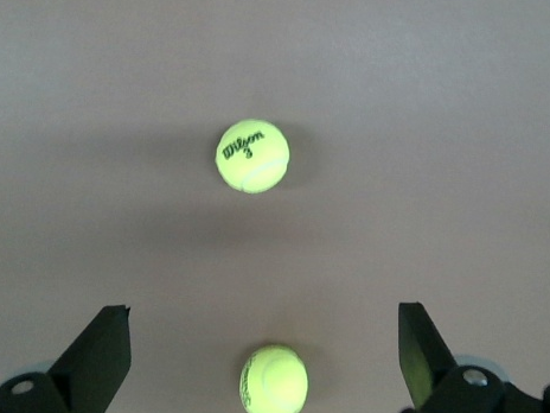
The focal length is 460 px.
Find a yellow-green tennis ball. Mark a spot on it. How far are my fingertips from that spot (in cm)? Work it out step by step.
Where the fingertips would meet: pixel (264, 312), depth ≈ 16.4 cm
Yellow-green tennis ball: pixel (274, 375), depth ≈ 43.5 cm
Forward = object depth − fingertip depth = 43.5 − 16.4 = 27.1 cm
Right of the fingertips ≈ -0.8 cm
Down from the fingertips ≈ 15.9 cm
Straight-line distance = √(forward² + right² + down²) = √(27.1² + (-0.8)² + 15.9²) = 31.4 cm
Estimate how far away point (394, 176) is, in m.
0.460
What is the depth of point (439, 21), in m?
0.442
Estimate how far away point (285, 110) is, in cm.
45.8
